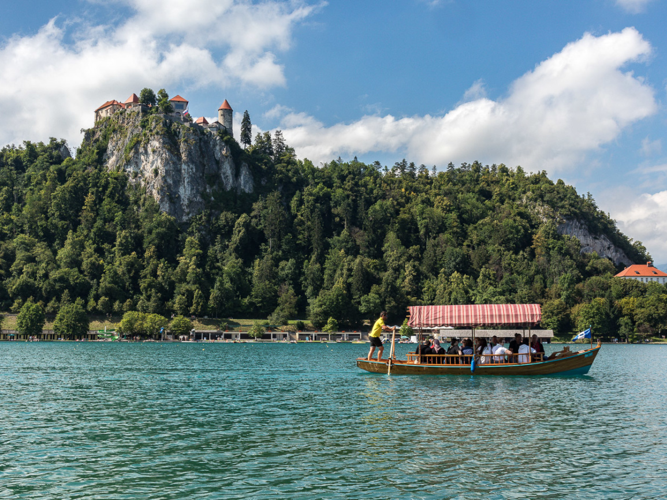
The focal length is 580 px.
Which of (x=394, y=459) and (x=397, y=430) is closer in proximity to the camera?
(x=394, y=459)

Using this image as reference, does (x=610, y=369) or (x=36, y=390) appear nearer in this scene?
(x=36, y=390)

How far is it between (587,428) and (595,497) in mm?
10342

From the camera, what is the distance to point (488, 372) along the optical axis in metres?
46.1

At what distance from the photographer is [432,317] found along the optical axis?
4879 cm

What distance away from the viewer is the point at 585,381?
1783 inches

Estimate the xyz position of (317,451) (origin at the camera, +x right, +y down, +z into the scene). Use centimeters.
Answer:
(-56, 720, 2082)

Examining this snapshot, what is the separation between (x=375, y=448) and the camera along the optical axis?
21.2 meters

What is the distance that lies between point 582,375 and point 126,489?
144 feet

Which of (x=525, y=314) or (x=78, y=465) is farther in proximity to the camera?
(x=525, y=314)

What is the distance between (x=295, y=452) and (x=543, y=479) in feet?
27.1

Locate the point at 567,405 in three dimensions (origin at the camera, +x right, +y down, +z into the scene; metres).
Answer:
(12.83, 8.56, 32.05)

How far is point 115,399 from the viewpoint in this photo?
3418cm

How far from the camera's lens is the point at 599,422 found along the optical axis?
89.1 ft

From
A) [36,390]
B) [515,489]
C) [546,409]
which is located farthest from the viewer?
[36,390]

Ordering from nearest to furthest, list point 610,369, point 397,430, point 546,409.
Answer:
point 397,430
point 546,409
point 610,369

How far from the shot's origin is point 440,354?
47.2m

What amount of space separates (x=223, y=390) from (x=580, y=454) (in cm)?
2465

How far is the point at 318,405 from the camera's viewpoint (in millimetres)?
32085

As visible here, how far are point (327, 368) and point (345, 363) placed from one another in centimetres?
822

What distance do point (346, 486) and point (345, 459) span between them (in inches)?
120

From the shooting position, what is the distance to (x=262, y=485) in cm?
1675

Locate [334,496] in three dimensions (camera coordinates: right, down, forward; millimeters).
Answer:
(32, 6726, 15856)
